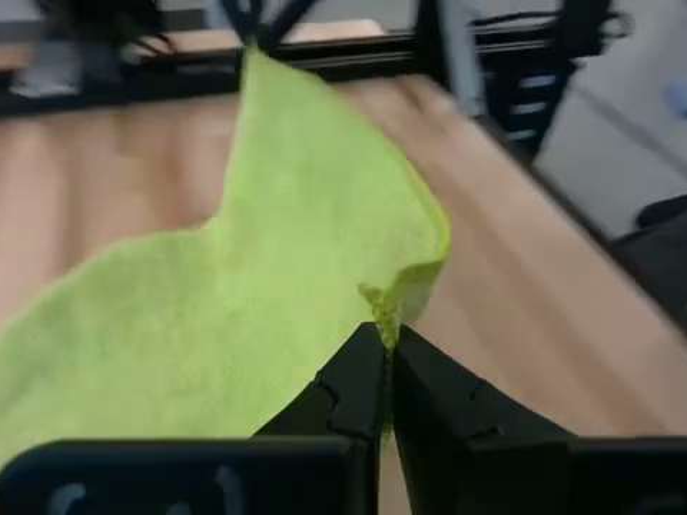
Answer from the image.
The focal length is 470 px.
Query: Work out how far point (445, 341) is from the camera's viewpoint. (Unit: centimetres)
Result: 30.3 centimetres from the camera.
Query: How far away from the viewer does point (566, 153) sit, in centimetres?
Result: 176.1 centimetres.
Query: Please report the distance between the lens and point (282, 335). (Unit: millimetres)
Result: The camera is 275 millimetres from point (282, 335).
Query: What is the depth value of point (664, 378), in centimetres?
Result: Its depth is about 29.3 centimetres.
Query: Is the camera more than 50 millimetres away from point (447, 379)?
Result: yes
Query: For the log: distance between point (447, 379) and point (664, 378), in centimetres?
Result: roughly 29.4 centimetres
